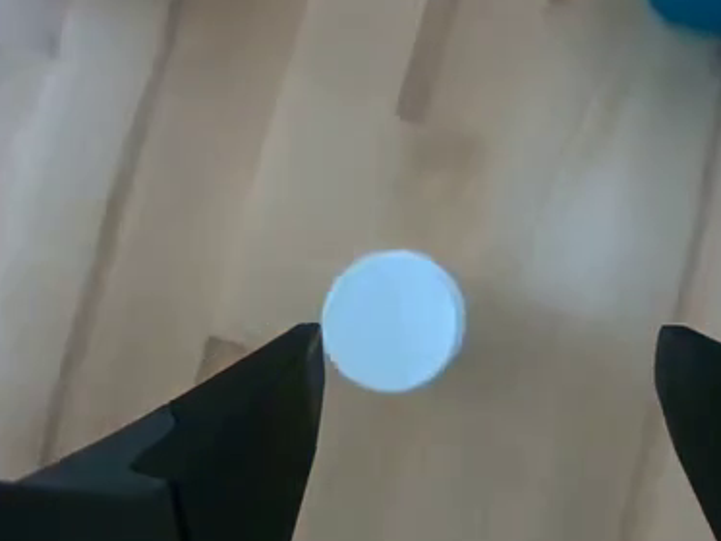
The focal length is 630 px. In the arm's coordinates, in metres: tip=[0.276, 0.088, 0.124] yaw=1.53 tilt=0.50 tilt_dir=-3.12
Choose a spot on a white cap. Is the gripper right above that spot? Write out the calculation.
White cap: pixel (391, 323)
Spot straight below the gripper: (476, 345)
Gap right in the image ≈ -0.023 m
Gap up in the image ≈ 0.006 m
Image right, in the arm's axes = (cos(yaw), sin(yaw)) = (cos(1.53), sin(1.53)) = (0.041, 0.999)
Image up, in the arm's axes = (-sin(yaw), cos(yaw)) = (-0.999, 0.041)
Move = gap right × image right + gap up × image up = -0.023 × (0.041, 0.999) + 0.006 × (-0.999, 0.041) = (-0.007, -0.023) m
New position = tip + move = (0.276, 0.088) + (-0.007, -0.023) = (0.269, 0.065) m
Distance to move = √((-0.007)² + (-0.023)²) = 0.024 m
Lined up (within 0.02 m)? 0.024 ≥ 0.02, so no
